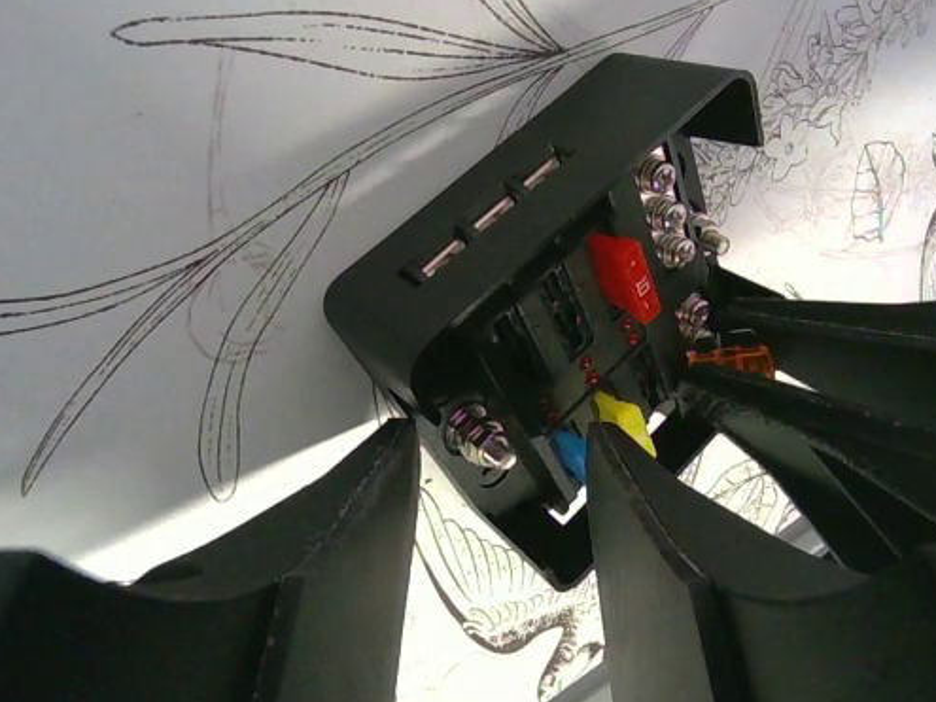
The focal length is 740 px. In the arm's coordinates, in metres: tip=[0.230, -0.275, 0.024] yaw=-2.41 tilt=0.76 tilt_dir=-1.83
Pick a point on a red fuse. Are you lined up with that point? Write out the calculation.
Red fuse: at (619, 262)
Spot straight below the gripper: (478, 434)
Error right in the picture ≈ 0.025 m
Error up in the picture ≈ 0.034 m
Picture right, in the arm's axes = (cos(yaw), sin(yaw)) = (cos(-2.41), sin(-2.41)) = (-0.744, -0.668)
Picture up, in the arm's axes = (-sin(yaw), cos(yaw)) = (0.668, -0.744)
Move = error right × picture right + error up × picture up = 0.025 × (-0.744, -0.668) + 0.034 × (0.668, -0.744) = (0.004, -0.042) m
New position = tip + move = (0.230, -0.275) + (0.004, -0.042) = (0.234, -0.317) m
Length of the move = √(0.004² + (-0.042)²) = 0.042 m
Lined up (within 0.02 m)? 0.042 ≥ 0.02, so no
